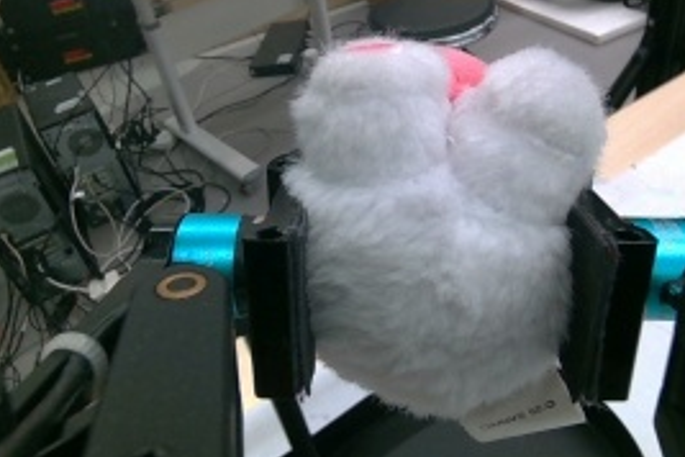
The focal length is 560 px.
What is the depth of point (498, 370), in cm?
8.5
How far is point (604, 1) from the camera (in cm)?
223.1
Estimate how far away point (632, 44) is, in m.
2.01
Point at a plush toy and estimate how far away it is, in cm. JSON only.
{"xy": [450, 142], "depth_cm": 8.6}
